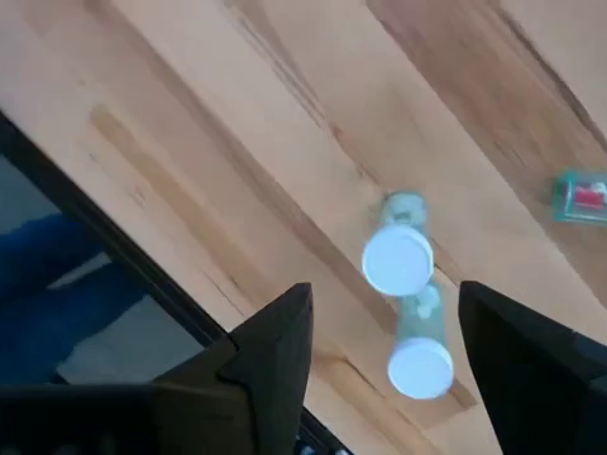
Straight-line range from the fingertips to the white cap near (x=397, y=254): 41 millimetres.
